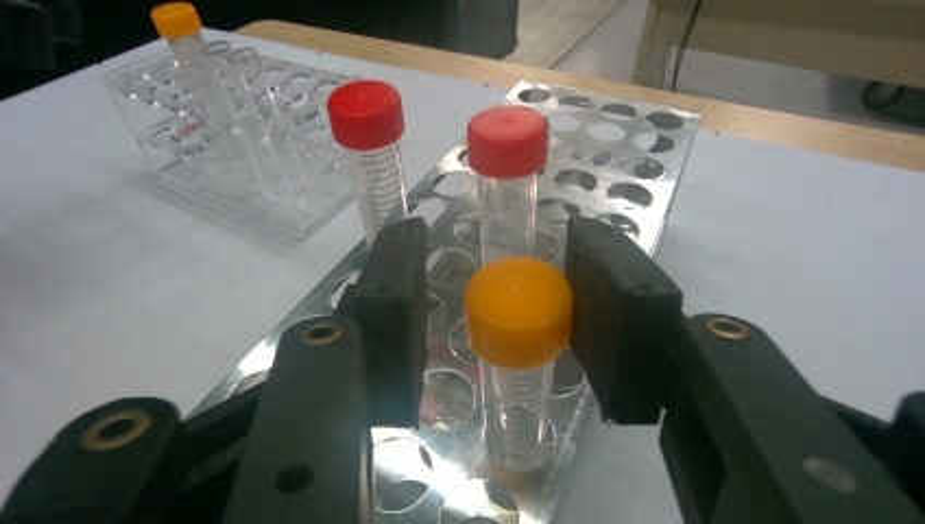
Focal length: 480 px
### I'd like to know the width of the red cap at (365, 103). Use a full sentence.
Edge to edge, the red cap at (365, 103) spans 20 millimeters.

### Tell me the distance between the orange-capped tube at (518, 291) and the red cap at (365, 103). Use a full sentence.
The red cap at (365, 103) lies at a distance from the orange-capped tube at (518, 291) of about 79 millimeters.

### Depth check: which is nearer the camera, the red cap at (365, 103) or the orange-capped tube at (518, 291)? Use a full sentence.
From the camera's viewpoint, the closer of the red cap at (365, 103) and the orange-capped tube at (518, 291) is the orange-capped tube.

